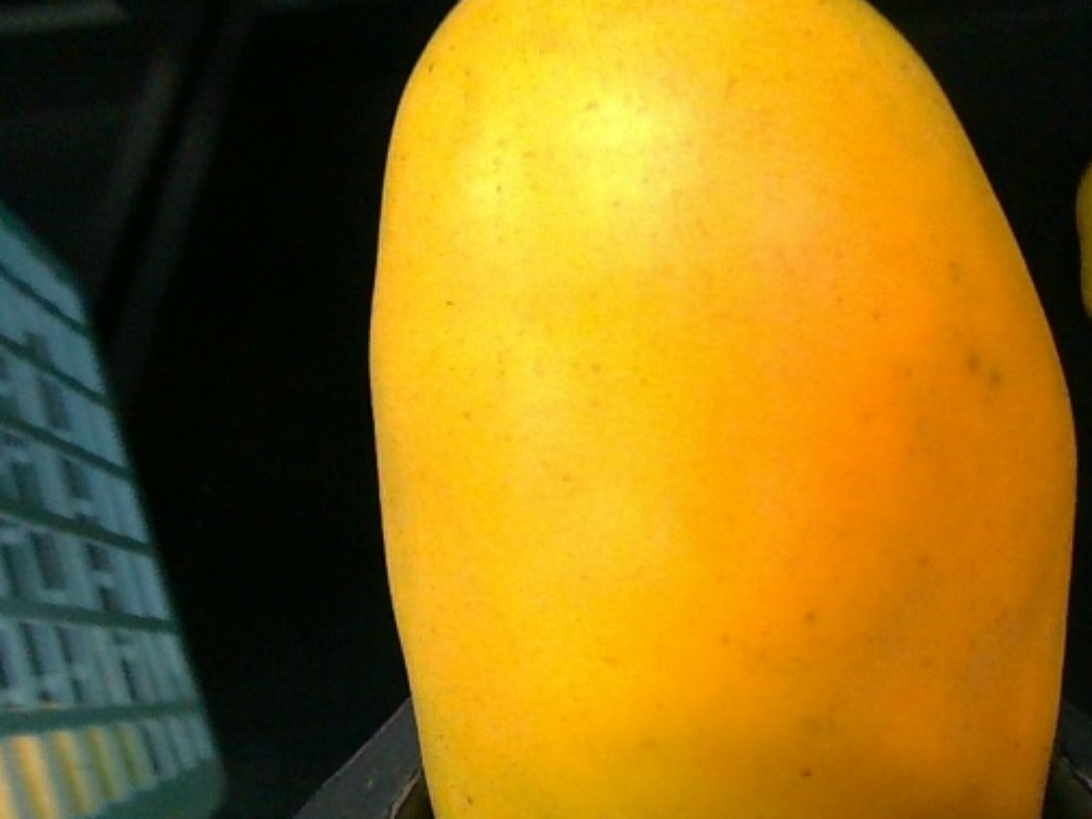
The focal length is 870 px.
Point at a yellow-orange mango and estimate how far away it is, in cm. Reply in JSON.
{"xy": [718, 482], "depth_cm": 5.9}
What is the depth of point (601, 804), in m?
0.06
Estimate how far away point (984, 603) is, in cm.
6.4
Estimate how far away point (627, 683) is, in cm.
6.0
